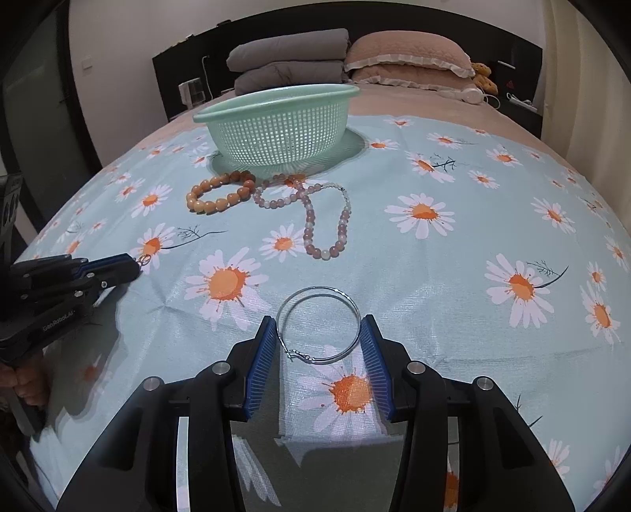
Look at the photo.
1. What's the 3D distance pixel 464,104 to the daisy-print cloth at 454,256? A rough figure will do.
89 cm
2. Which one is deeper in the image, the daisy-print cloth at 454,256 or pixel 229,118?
Pixel 229,118
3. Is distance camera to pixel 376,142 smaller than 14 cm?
No
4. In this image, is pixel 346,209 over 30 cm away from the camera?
No
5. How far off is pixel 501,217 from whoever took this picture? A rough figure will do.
17 cm
